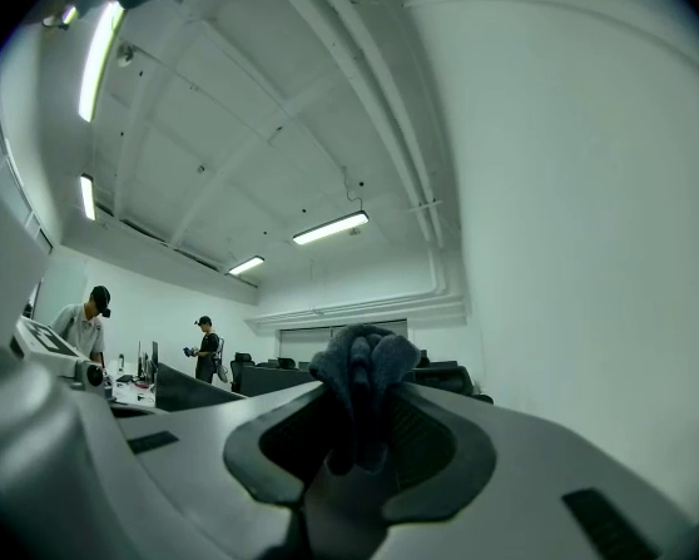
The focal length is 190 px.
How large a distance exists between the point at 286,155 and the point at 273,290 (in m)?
3.54

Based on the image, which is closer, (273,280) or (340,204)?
(340,204)

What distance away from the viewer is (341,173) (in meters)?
2.28

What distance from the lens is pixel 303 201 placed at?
9.266 ft

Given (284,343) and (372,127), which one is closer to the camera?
(372,127)

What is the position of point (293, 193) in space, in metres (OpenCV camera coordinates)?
(-0.847, -1.297, 2.683)

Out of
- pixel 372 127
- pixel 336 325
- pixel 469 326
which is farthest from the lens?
pixel 336 325

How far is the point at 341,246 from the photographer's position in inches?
148.66

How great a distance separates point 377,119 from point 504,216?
118.2 cm

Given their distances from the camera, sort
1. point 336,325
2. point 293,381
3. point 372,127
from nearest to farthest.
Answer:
point 293,381
point 372,127
point 336,325

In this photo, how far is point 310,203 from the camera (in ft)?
9.42

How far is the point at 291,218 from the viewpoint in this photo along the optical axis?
3.19 metres

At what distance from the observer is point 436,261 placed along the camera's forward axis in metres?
2.68

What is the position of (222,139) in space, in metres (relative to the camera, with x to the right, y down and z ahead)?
(-1.539, -1.669, 1.761)

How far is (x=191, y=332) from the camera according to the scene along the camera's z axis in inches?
140.27

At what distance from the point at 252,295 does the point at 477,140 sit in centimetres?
581.1

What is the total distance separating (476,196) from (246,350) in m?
5.65

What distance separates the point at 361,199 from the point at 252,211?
1.84 m

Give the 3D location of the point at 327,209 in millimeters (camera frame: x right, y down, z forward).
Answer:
(-365, -1142, 2993)

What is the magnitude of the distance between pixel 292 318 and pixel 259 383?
3.99 meters

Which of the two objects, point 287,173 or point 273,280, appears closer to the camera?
point 287,173

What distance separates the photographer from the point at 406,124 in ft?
3.92

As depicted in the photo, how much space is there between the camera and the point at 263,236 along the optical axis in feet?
11.88
